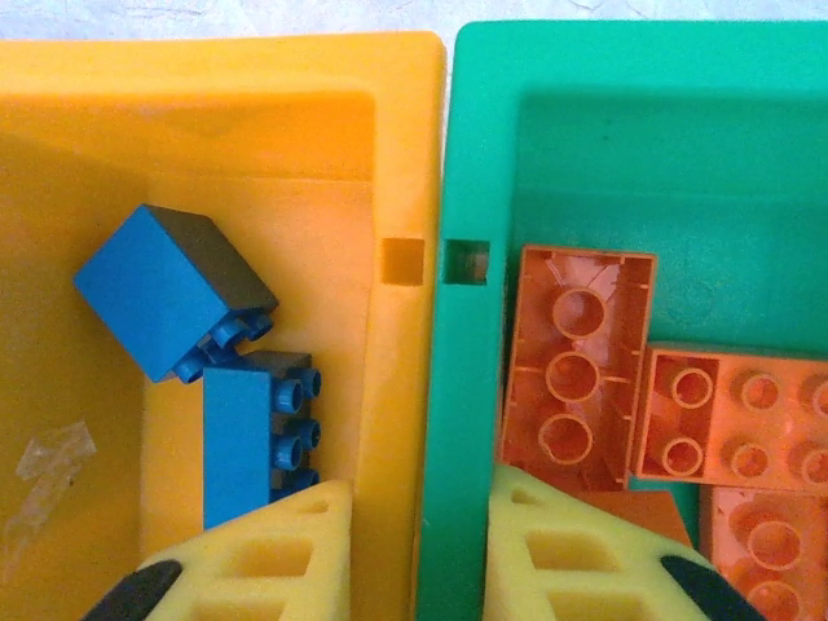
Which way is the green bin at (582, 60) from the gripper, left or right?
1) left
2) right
2
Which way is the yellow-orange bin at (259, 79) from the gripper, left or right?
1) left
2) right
1
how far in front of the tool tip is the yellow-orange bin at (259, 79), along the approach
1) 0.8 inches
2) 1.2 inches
1
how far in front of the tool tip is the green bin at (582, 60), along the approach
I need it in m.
0.011 metres
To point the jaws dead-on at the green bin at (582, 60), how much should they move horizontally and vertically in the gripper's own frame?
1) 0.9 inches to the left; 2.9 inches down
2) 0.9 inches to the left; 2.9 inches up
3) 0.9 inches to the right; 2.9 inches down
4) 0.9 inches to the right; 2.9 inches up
4
